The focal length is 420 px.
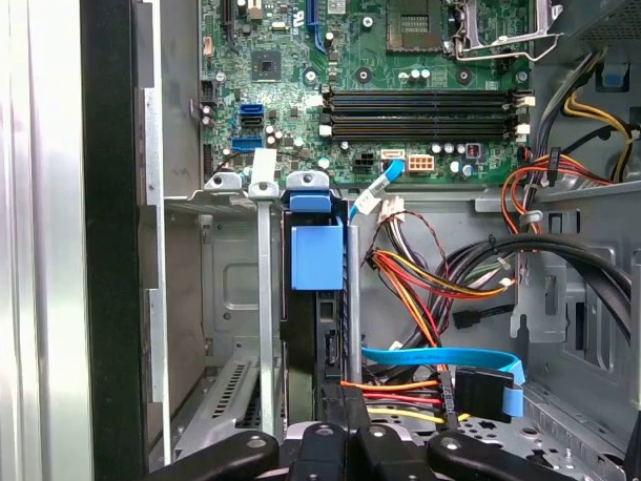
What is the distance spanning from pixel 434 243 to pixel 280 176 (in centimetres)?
12.9

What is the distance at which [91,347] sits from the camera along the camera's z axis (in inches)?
5.96

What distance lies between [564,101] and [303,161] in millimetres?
191

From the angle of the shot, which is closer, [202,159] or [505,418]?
[505,418]

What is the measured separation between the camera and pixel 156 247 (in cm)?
15.9

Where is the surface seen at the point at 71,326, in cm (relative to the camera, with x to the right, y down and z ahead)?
(-19.8, 6.8, 32.4)

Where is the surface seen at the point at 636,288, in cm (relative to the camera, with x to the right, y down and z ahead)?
(13.1, 2.0, 17.3)

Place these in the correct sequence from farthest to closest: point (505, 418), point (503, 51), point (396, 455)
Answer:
point (503, 51)
point (505, 418)
point (396, 455)

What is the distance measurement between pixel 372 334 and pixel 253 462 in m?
0.24

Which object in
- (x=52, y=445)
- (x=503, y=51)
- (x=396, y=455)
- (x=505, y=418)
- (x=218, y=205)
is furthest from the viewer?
(x=52, y=445)

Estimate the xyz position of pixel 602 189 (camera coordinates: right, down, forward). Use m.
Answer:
(0.156, -0.028, 0.232)

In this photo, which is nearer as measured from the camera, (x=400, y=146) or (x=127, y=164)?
(x=127, y=164)

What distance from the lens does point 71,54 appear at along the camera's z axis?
31.7cm

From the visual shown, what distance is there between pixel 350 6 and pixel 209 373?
29.4 centimetres

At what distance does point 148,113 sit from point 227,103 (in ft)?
0.52

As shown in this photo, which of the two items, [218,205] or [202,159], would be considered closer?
[218,205]

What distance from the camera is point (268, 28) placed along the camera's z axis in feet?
1.00

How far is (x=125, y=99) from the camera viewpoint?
0.15 m

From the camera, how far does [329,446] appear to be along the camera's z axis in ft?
0.34

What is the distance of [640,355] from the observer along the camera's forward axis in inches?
6.77

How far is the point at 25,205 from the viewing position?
1.045ft

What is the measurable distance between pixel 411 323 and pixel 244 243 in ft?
0.48

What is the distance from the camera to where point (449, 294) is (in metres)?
0.26
